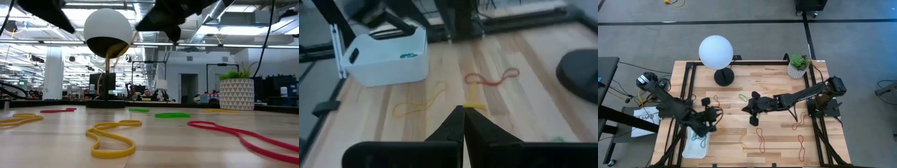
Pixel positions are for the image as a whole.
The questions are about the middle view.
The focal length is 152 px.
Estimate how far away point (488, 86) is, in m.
0.35
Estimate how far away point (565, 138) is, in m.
0.26
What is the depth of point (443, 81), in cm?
37.9
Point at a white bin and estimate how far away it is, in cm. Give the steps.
Position in the image: (387, 60)
Endpoints: (343, 63), (427, 52)
Size in the image = sqrt((427 - 343)^2 + (63 - 52)^2) = 85 px
Real size: about 19.7 cm
Depth = focal length * real size / size in the image = 152 * 19.7 / 85 = 35.2 cm
